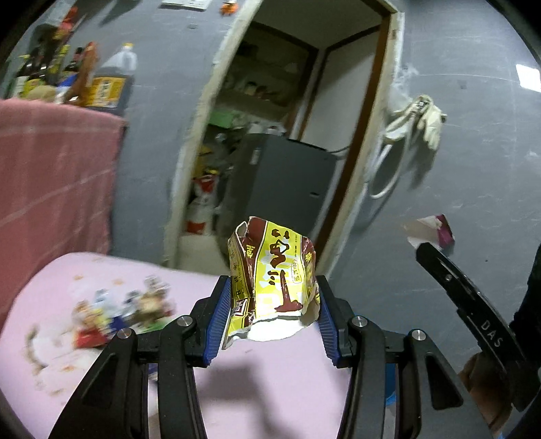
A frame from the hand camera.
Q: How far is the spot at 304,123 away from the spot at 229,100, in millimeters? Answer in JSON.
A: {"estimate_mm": 720}
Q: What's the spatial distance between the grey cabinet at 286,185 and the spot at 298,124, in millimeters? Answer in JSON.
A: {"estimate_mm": 991}
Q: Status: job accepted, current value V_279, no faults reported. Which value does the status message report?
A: V_279
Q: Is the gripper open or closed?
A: Closed around an object
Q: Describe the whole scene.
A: A black gripper holds a yellow and brown packet above a pale pinkish table with a pile of small colourful items on it. Behind it are grey walls and a doorway with a large dark grey box-like object, with a pink cloth-covered surface holding bottles at the left. Part of a black robot arm shows at the right, and white gloves hang near the doorway.
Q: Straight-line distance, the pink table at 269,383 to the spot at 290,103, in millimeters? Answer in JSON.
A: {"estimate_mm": 2148}
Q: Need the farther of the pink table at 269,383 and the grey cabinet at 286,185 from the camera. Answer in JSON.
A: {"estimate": "grey cabinet"}
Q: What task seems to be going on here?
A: A gripper seems to be picking up or moving a small packet above a table.
